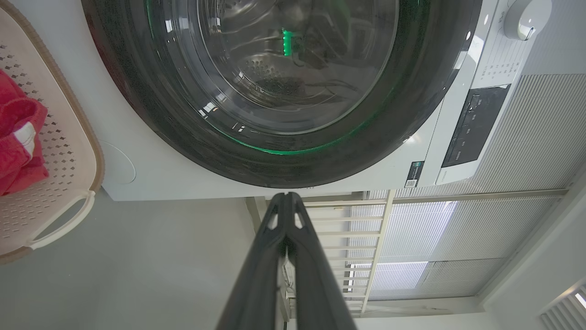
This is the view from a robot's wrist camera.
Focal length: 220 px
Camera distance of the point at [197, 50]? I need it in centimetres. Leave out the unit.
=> 33.2
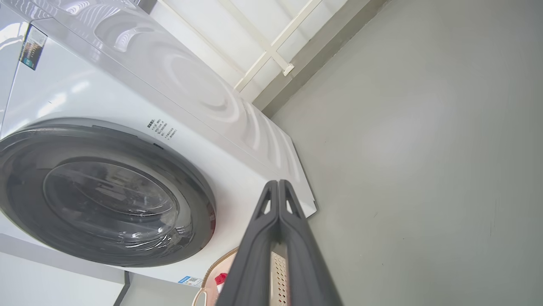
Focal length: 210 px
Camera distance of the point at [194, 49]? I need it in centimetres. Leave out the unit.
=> 118.9
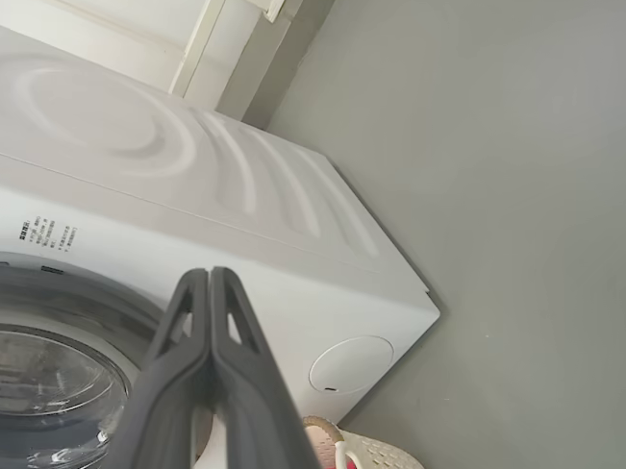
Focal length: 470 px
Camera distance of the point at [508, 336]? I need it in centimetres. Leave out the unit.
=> 57.4
